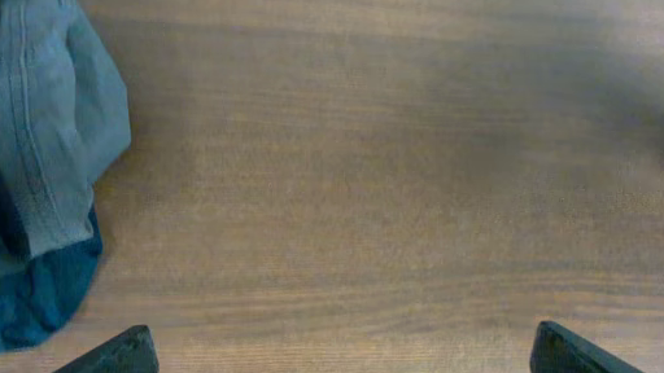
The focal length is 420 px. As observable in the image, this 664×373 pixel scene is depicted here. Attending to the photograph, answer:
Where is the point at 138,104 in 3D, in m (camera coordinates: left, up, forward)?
(0.161, 0.068, 0.357)

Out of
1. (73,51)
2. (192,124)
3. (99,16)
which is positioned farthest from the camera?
(99,16)

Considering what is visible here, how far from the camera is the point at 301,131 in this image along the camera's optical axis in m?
0.362

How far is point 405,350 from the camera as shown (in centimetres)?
30.1

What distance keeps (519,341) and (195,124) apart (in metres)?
0.310

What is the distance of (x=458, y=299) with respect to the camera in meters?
0.319

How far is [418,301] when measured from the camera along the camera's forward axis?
1.034ft

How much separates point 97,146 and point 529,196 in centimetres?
34.0

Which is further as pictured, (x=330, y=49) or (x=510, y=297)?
(x=330, y=49)

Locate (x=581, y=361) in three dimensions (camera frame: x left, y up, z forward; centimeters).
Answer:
(-4.5, -3.2, 7.4)

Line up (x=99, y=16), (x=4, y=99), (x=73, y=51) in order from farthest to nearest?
(x=99, y=16)
(x=73, y=51)
(x=4, y=99)

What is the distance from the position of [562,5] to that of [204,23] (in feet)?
1.237

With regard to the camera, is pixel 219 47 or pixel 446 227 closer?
pixel 446 227

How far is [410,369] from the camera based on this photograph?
296 millimetres

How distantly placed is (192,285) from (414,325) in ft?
0.540

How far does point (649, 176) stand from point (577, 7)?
0.673 ft

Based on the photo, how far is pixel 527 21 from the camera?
43.9 centimetres

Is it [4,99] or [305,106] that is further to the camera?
[305,106]

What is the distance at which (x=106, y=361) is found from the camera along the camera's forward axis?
7.8cm

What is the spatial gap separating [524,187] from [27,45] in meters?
0.384

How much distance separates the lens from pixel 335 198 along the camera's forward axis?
1.120ft

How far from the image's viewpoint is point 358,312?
12.13 inches

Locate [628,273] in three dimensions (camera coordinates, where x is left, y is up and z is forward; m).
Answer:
(-0.249, -0.074, 0.340)
